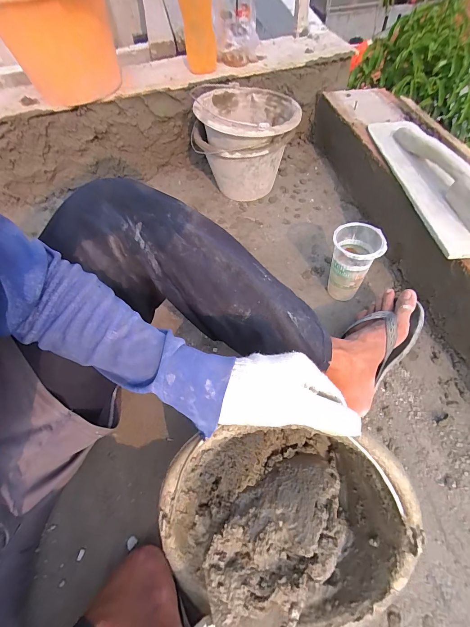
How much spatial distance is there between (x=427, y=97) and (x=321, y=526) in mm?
2532

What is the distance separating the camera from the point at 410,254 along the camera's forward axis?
67.1 cm

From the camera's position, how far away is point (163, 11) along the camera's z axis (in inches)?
66.14

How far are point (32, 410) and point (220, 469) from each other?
0.24m

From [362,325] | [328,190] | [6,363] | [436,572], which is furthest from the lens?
[328,190]

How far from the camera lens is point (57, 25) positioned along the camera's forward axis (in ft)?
2.03

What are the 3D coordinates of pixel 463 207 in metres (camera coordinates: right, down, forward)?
(0.410, -0.190, 0.563)

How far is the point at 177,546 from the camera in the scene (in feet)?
1.12

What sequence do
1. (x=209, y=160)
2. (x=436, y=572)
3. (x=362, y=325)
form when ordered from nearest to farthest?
1. (x=436, y=572)
2. (x=362, y=325)
3. (x=209, y=160)

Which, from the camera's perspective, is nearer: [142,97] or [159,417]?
[159,417]

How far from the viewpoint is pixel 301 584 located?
9.95 inches

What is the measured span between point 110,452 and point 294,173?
0.85 metres

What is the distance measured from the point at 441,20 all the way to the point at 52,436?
2.77 m

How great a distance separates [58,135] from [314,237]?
2.259 feet

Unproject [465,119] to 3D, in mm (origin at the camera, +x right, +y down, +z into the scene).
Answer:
(1506, -1267, 2048)

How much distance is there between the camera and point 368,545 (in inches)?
14.26

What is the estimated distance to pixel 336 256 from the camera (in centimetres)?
60.3

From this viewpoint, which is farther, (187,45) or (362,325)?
(187,45)

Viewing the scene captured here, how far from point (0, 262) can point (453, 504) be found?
2.141ft

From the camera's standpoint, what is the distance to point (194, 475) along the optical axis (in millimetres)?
336

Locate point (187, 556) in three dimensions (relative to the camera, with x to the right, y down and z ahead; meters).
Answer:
(-0.053, 0.268, 0.346)

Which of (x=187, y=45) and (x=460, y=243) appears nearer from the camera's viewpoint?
(x=460, y=243)

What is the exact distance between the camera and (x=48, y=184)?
887 millimetres
